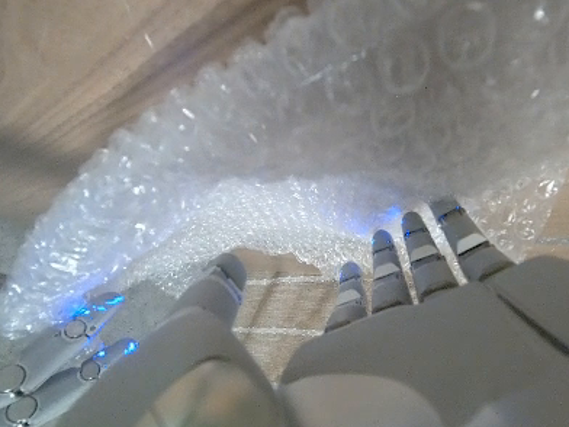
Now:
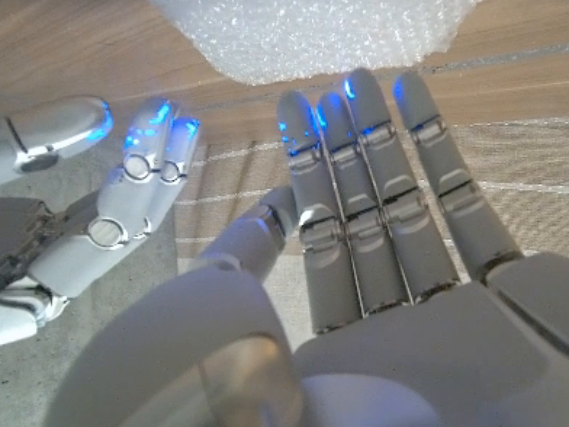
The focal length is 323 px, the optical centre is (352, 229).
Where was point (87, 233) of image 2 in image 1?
moved
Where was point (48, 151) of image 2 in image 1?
moved
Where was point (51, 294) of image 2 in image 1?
moved
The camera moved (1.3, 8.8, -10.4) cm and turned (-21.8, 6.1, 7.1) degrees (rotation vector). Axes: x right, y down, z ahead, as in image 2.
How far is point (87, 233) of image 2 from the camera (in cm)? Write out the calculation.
Same point in image 1: it moved, so can't triangulate
Estimated depth ≈ 14.8 cm
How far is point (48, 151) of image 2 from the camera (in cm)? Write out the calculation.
Same point in image 1: it moved, so can't triangulate
Estimated depth ≈ 12.3 cm
